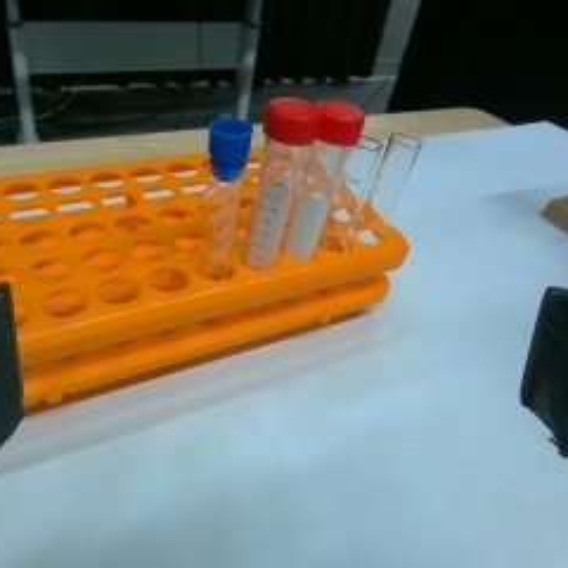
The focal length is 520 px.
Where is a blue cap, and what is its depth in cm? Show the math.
Location: (230, 131)
Opposite edges: (230, 119), (230, 181)
Apparent size = 181 - 119 = 62 px
Real size ≈ 2.3 cm
Distance from the camera = focal length × real size / apparent size = 520 × 2.3 / 62 = 19.3 cm
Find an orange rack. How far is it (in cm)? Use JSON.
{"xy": [88, 233], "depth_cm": 25.1}
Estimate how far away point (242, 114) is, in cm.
186.5
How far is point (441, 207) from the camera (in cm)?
40.6
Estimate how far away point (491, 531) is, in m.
0.202
